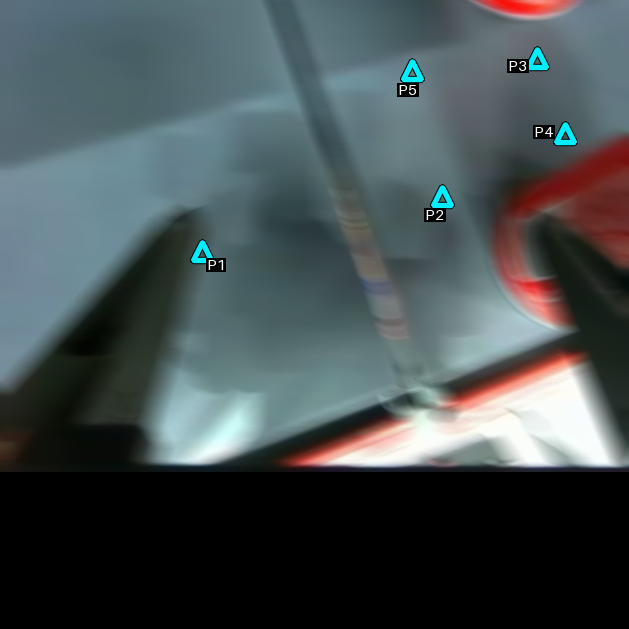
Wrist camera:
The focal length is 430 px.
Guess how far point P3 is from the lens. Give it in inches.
8
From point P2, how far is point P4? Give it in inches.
3
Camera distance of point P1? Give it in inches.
7
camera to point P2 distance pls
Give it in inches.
7
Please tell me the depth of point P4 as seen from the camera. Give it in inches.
8
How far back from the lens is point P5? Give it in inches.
8
